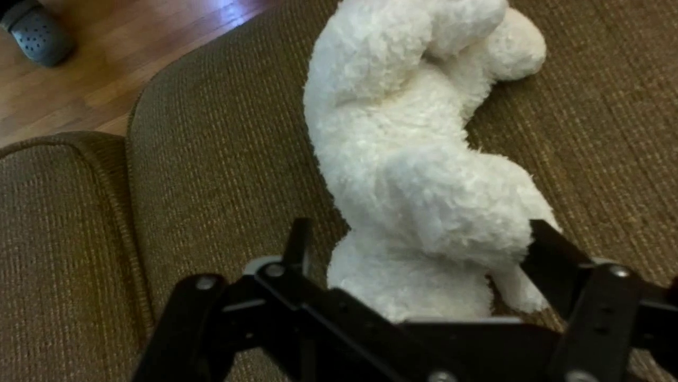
I'd like the distance from the camera to the seat cushion near (212, 159). (Unit: m)
Estimated at 0.247m.

Could you estimate how far the spot at (189, 290) is from the camera? (Unit: m)
I'd say 0.103m.

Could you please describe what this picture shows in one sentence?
A fluffy white stuffed toy lies on a brown upholstered couch, with a black gripper reaching toward it and a wooden floor visible in the corner.

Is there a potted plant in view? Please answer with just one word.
No

